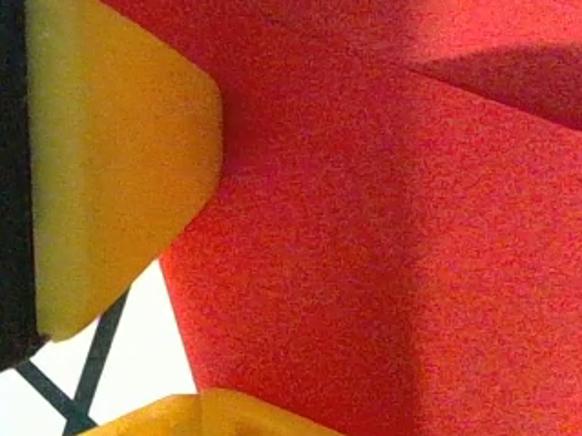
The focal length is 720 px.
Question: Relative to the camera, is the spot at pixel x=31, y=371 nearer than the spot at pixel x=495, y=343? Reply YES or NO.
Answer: NO

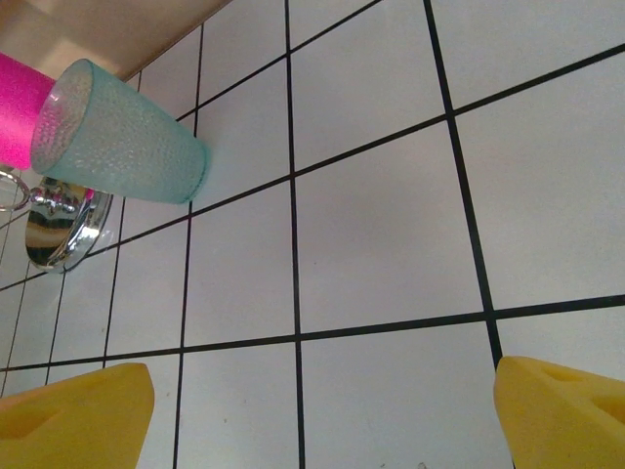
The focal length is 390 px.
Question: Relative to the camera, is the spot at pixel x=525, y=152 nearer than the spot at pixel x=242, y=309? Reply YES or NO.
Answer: YES

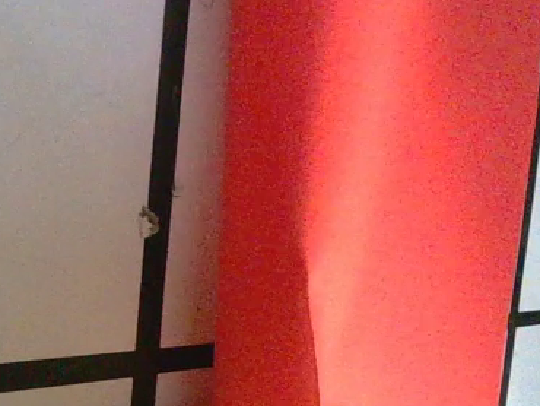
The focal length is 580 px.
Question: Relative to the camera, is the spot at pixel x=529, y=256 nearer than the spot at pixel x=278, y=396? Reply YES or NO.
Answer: NO

